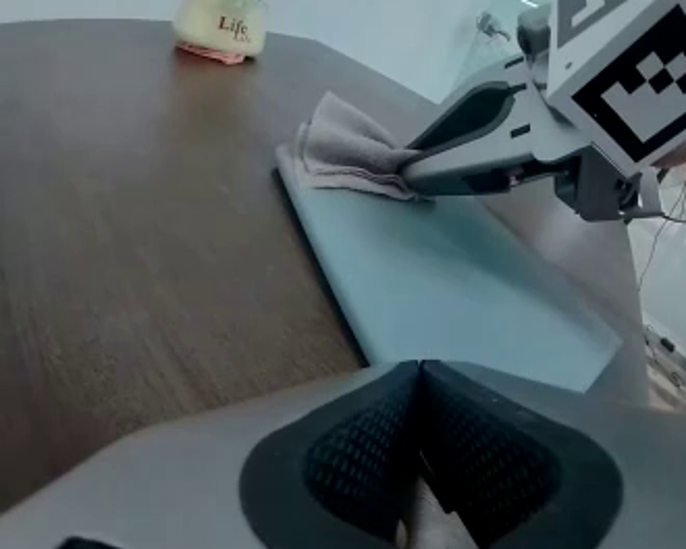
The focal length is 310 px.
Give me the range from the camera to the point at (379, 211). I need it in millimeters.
Close to 196 millimeters.

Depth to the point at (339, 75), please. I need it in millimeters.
The depth is 465 millimeters.

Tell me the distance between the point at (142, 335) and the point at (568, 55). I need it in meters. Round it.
About 0.20 meters.

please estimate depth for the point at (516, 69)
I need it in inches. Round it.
About 6 inches from the camera.

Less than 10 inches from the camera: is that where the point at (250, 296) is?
yes

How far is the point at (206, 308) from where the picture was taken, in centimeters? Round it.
Somewhere near 14 centimeters.

